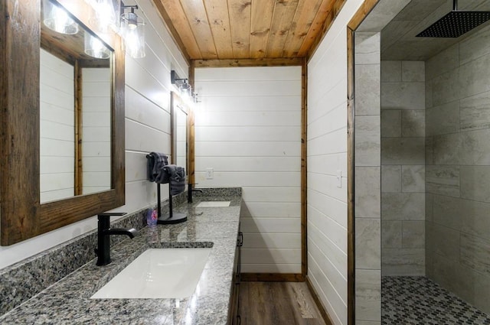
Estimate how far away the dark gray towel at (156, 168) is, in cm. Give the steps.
Endpoints: (156, 152), (156, 182)
Real size ≈ 19.2 cm
Size in pixels = 182 - 152 = 30 px
Focal length ≈ 260 px
Depth = focal length × real size / size in pixels = 260 × 19.2 / 30 = 166.4 cm
